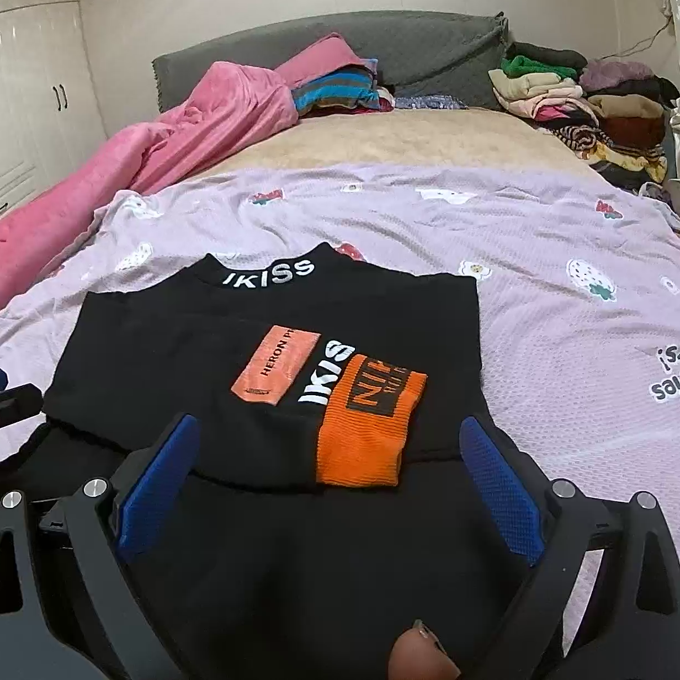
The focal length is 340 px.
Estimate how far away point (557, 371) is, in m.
0.218
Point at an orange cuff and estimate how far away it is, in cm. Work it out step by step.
Pixel: (368, 432)
Edges: (324, 414), (407, 437)
Size in pixels = sqrt((407 - 324)^2 + (437 - 414)^2) = 86 px
True size ≈ 5.2 cm
Depth = focal length * true size / size in pixels = 340 * 5.2 / 86 = 20.6 cm
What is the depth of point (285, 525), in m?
0.161
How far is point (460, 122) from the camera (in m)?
1.050
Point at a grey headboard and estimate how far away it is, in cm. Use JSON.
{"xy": [360, 40], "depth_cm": 136.8}
